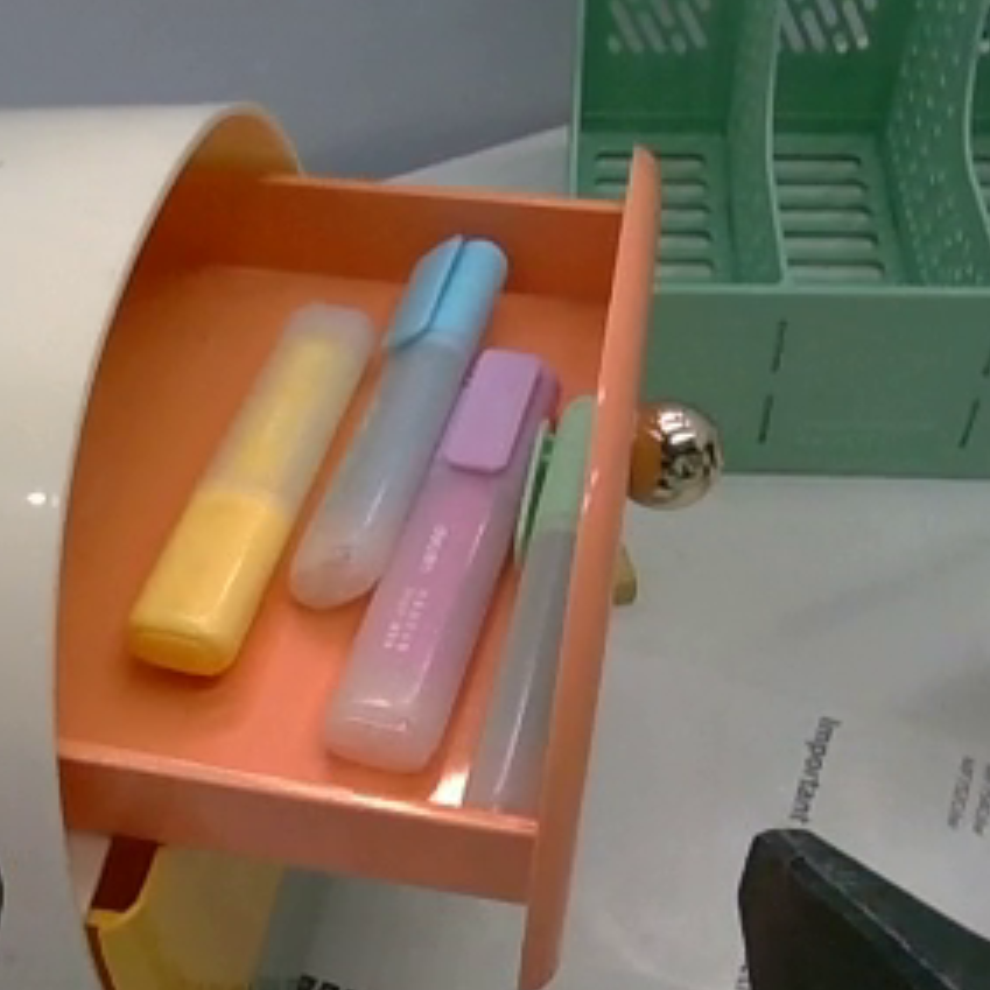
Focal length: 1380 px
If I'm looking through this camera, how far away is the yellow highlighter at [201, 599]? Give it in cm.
27.6 centimeters

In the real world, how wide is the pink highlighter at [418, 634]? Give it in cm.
2.2 centimeters

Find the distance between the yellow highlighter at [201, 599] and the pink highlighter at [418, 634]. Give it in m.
0.044 meters

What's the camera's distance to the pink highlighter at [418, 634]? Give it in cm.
27.4 centimeters

